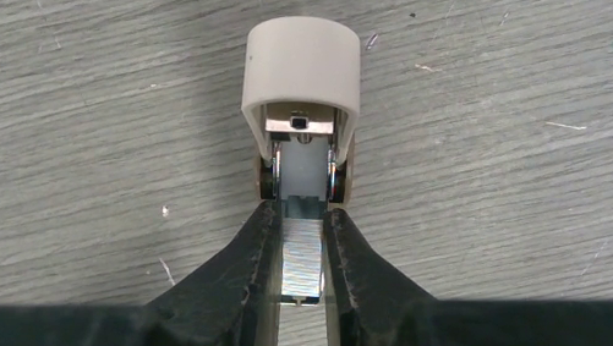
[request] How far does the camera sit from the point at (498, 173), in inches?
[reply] About 6.6 inches from the camera.
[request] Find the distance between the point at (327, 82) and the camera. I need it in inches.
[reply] Somewhere near 3.8 inches.
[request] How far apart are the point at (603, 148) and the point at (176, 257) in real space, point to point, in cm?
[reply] It comes to 14.3 centimeters.
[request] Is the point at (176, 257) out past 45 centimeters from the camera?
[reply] Nope.
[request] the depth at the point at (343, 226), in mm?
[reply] It's about 123 millimeters away.
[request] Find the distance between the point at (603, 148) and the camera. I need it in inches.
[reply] I'd estimate 6.5 inches.
